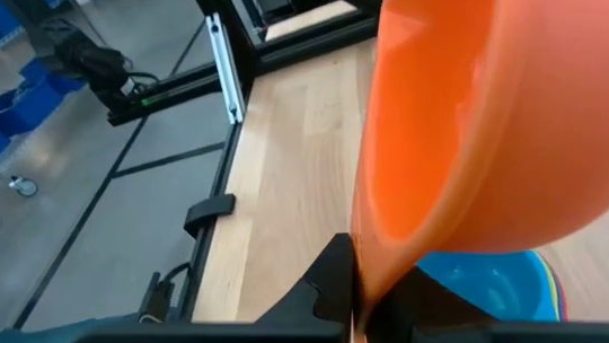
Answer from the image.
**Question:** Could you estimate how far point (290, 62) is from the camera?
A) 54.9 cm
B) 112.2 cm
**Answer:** A) 54.9 cm

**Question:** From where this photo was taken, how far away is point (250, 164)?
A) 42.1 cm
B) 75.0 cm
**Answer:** A) 42.1 cm

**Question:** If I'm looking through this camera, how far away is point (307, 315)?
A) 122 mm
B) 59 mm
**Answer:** B) 59 mm

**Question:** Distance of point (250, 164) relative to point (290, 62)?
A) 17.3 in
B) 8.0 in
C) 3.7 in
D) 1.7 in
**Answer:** B) 8.0 in

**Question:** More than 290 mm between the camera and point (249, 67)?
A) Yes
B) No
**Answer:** A) Yes

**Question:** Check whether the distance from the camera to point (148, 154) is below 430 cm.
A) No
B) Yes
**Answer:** B) Yes

